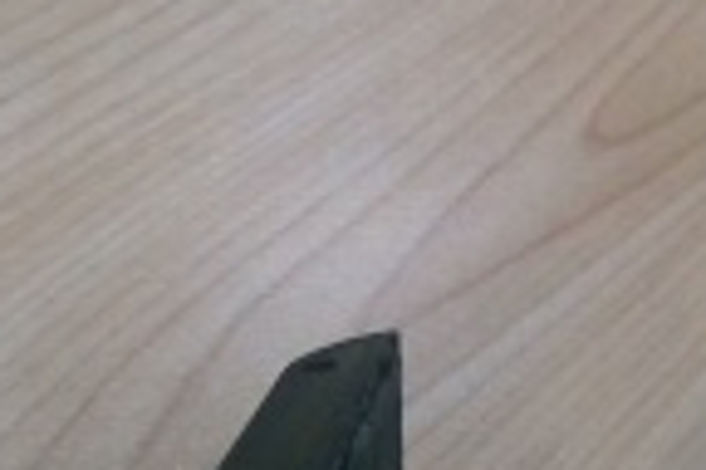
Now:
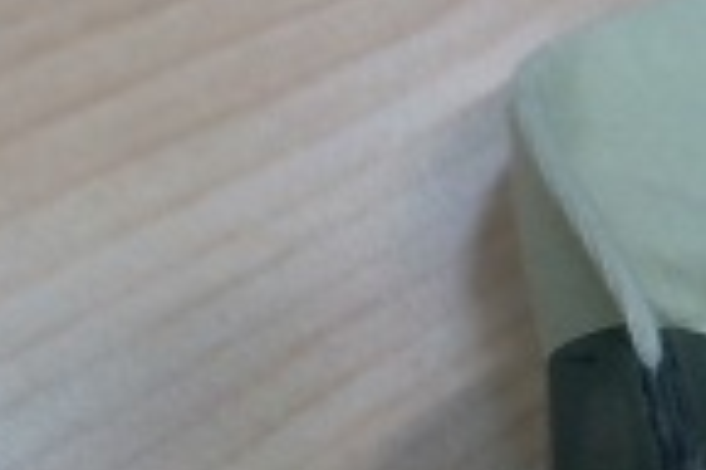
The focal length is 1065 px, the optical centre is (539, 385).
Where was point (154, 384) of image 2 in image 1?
out of view
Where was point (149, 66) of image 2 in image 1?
out of view
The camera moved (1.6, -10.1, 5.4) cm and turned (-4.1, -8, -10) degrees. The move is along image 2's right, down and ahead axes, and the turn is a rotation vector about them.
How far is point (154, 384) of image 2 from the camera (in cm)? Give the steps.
In image 1: out of view, so can't triangulate
Depth by eye: about 11.1 cm
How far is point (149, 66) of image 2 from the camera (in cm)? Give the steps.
In image 1: out of view, so can't triangulate
Depth by eye: about 12.6 cm
